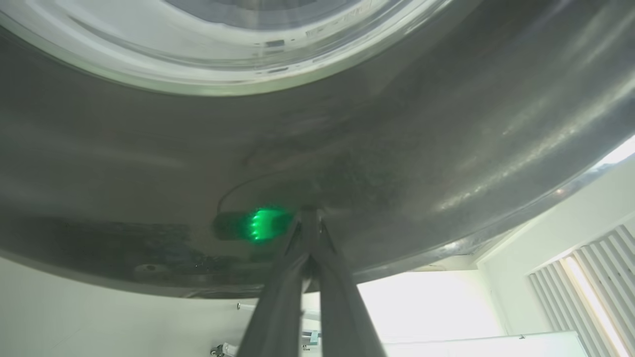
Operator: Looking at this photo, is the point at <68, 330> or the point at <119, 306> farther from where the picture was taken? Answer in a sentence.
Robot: My answer is the point at <119, 306>.
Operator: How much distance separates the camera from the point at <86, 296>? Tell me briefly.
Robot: Approximately 47 cm.
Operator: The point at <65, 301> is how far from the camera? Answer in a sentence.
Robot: It's about 43 cm away.
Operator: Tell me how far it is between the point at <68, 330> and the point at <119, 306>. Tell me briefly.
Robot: Around 14 cm, point to point.
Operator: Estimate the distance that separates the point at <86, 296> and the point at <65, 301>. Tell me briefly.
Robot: Around 5 cm, point to point.
